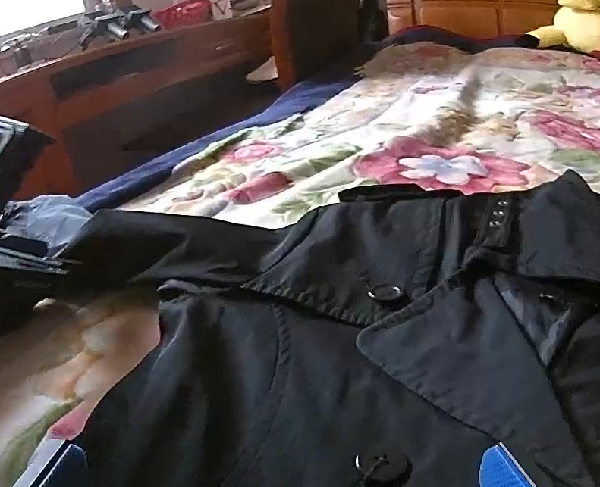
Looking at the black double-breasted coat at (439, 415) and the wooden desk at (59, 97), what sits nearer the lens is the black double-breasted coat.
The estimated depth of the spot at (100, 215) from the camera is 14.8 inches.
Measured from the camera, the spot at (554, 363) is 9.7 inches away.
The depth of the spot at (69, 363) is 12.8 inches.
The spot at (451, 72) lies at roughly 46.5 inches from the camera.
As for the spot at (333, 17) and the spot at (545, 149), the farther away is the spot at (333, 17).
